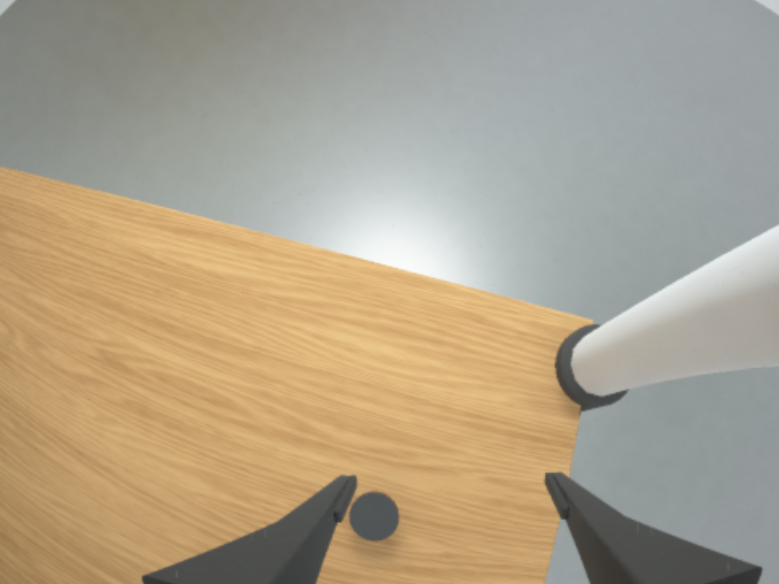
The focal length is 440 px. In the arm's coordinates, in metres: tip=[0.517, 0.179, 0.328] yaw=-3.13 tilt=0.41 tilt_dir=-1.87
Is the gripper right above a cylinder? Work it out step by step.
Cylinder: pixel (374, 517)
Going straight down, the gripper lands at: (410, 458)
Offset right in the picture ≈ -0.035 m
Offset up in the picture ≈ -0.056 m
Picture right, in the arm's axes = (cos(yaw), sin(yaw)) = (cos(-3.13), sin(-3.13)) = (-1.000, -0.012)
Picture up, in the arm's axes = (-sin(yaw), cos(yaw)) = (0.012, -1.000)
Move = offset right × picture right + offset up × picture up = -0.035 × (-1.000, -0.012) + (-0.056) × (0.012, -1.000) = (0.034, 0.056) m
Target = tip + move = (0.517, 0.179) + (0.034, 0.056) = (0.551, 0.235) m
Length of the move = √(0.034² + 0.056²) = 0.066 m
Lined up (within 0.02 m)? 0.066 ≥ 0.02, so no
